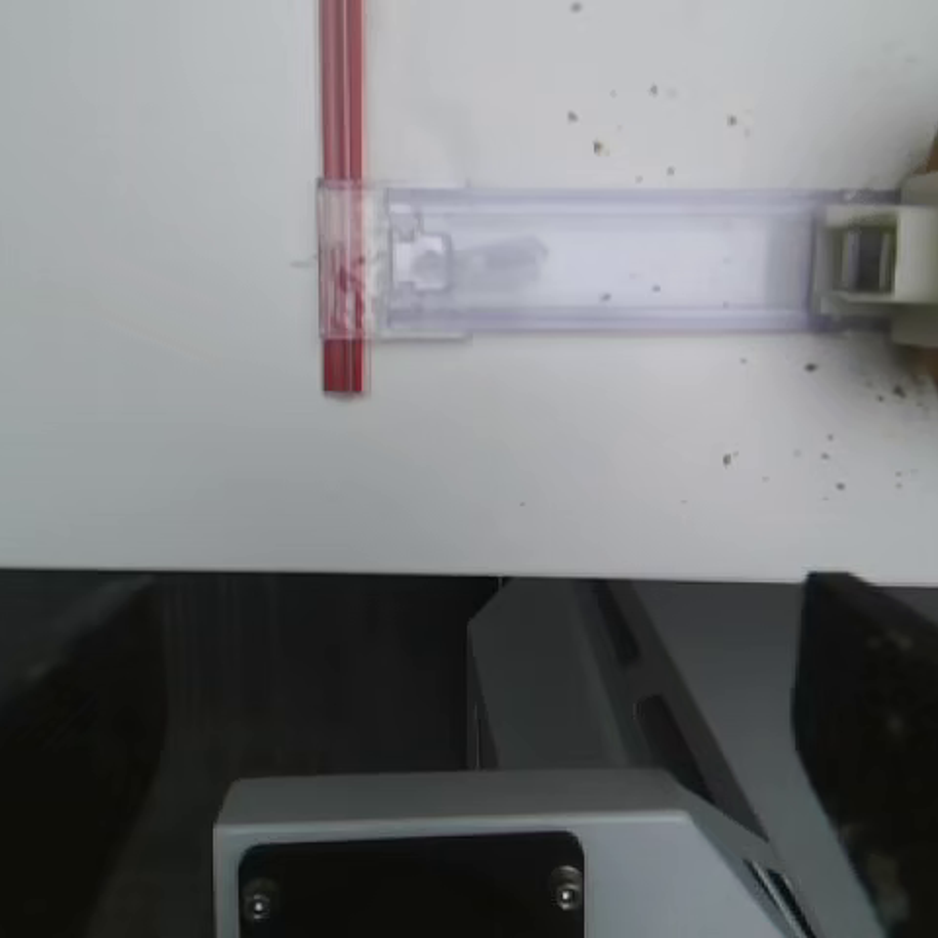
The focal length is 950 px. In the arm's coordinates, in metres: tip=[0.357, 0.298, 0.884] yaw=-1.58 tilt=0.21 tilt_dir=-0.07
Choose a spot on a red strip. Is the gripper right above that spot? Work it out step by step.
Red strip: at (348, 96)
Spot straight below the gripper: (467, 454)
Error right in the picture ≈ -0.029 m
Error up in the picture ≈ 0.088 m
Picture right, in the arm's axes = (cos(yaw), sin(yaw)) = (cos(-1.58), sin(-1.58)) = (-0.009, -1.000)
Picture up, in the arm's axes = (-sin(yaw), cos(yaw)) = (1.000, -0.009)
Move = error right · picture right + error up · picture up = -0.029 · (-0.009, -1.000) + 0.088 · (1.000, -0.009) = (0.088, 0.028) m
New position = tip + move = (0.357, 0.298) + (0.088, 0.028) = (0.445, 0.326) m
Length of the move = √(0.088² + 0.028²) = 0.092 m
Lined up (within 0.02 m)? 0.092 ≥ 0.02, so no
